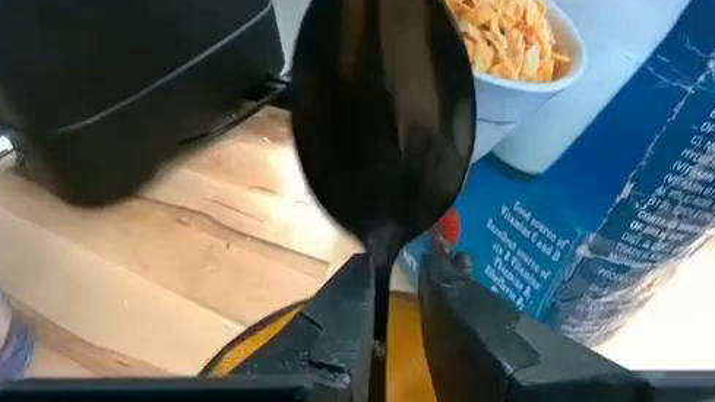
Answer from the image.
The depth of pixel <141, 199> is 13.0 in.
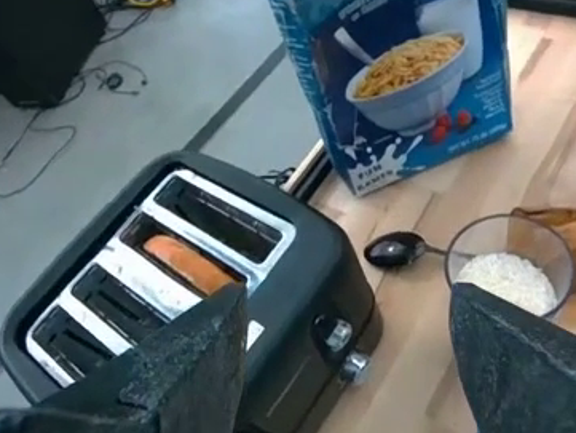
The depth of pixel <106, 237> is 17.9 in.
